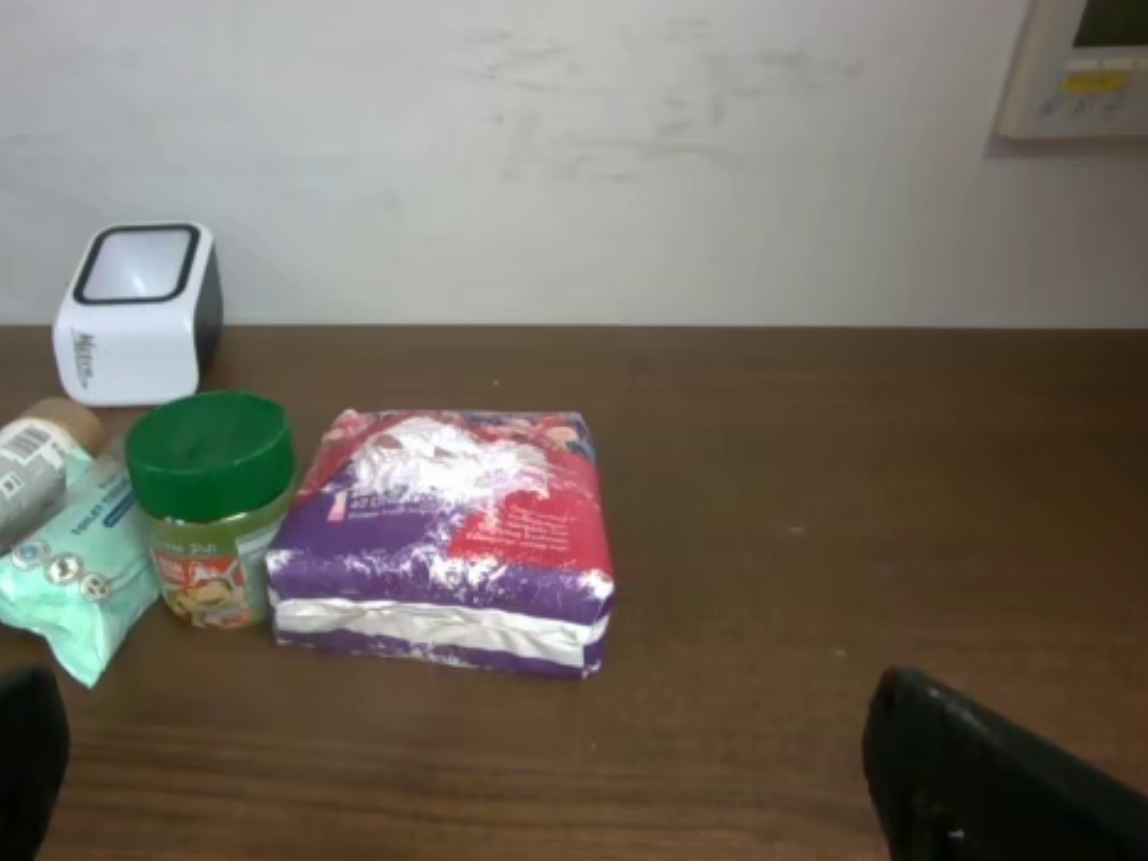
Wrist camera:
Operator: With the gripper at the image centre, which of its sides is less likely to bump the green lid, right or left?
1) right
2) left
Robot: 1
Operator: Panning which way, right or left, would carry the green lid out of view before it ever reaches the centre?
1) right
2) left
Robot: 1
